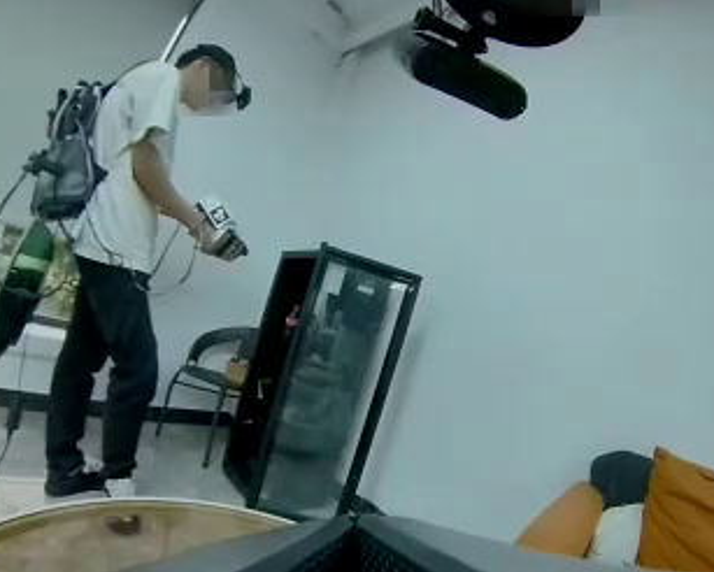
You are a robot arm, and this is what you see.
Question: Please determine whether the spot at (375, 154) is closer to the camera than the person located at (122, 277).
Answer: No

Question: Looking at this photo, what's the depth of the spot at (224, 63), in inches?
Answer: 44.8 inches

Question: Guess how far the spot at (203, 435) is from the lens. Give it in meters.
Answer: 1.756 meters

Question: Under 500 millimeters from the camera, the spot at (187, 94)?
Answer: No

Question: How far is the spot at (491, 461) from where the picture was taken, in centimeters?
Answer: 107.8 centimeters

